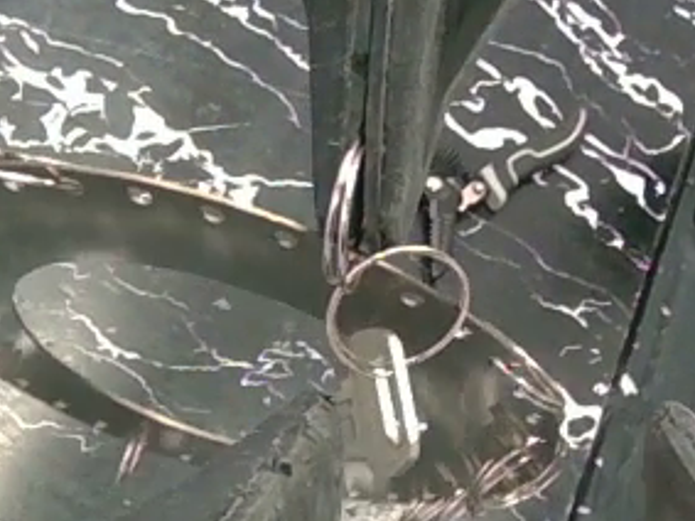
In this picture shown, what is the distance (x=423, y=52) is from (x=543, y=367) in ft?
1.164

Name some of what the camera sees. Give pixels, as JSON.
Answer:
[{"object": "small flat key", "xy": [381, 391]}, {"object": "keyring", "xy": [97, 219]}]

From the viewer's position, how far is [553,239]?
0.530m

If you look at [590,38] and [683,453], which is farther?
[590,38]

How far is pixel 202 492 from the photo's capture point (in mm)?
108

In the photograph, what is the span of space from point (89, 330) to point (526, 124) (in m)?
0.260

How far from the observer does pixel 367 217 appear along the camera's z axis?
0.517ft

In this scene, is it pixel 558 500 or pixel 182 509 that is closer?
pixel 182 509

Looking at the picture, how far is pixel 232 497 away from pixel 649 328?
45.0cm

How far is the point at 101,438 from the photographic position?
0.401m

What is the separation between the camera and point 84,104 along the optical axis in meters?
0.473

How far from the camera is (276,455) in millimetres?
118

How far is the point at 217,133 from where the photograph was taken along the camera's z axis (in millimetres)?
489

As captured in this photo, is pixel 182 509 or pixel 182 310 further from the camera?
pixel 182 310

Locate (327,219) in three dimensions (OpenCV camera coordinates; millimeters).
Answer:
(-2, -6, 157)

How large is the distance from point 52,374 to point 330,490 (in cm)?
28.8

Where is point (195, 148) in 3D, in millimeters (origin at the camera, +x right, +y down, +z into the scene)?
(-64, -48, 480)

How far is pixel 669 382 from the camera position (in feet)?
1.682
